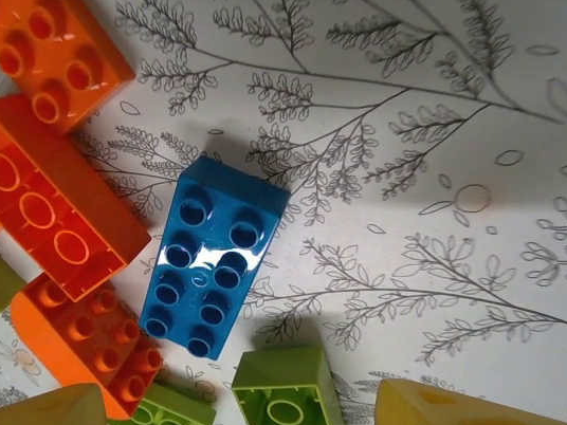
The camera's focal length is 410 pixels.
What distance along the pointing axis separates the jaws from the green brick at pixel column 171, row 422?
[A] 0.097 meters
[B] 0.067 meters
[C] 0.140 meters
B
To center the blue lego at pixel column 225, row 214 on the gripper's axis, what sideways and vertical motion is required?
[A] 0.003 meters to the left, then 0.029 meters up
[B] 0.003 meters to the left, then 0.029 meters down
A
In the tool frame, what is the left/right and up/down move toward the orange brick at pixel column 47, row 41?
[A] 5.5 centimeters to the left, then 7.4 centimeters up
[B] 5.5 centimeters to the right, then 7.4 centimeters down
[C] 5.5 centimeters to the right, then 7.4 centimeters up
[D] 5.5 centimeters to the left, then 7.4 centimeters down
A
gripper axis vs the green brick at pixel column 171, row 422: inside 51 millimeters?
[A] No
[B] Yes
A
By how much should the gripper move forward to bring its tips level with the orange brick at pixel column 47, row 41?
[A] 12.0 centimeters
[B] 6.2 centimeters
B
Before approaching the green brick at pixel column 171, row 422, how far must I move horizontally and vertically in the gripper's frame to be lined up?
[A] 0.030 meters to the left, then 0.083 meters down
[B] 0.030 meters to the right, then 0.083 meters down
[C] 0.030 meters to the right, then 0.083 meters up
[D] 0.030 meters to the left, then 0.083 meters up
A
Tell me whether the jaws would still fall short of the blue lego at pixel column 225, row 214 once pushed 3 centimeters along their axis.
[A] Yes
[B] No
A
